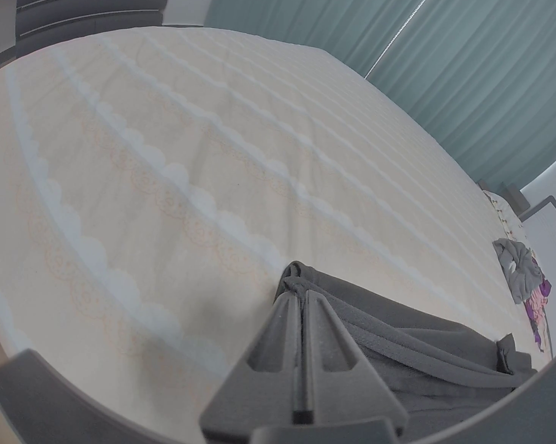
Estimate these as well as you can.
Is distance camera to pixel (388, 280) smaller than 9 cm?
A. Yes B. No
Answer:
B. No
